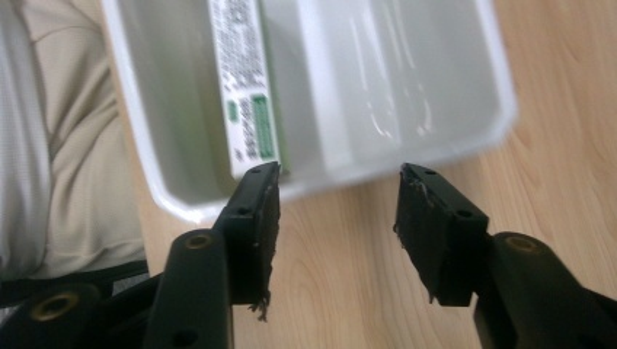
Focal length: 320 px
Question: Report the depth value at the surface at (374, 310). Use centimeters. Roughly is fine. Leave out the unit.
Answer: 27

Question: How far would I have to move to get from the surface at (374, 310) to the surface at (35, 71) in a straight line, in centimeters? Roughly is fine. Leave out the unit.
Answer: 38

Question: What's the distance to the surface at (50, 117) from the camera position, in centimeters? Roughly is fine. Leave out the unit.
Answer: 29

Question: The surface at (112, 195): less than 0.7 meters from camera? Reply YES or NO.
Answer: YES

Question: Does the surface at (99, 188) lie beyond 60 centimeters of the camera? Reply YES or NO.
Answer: NO

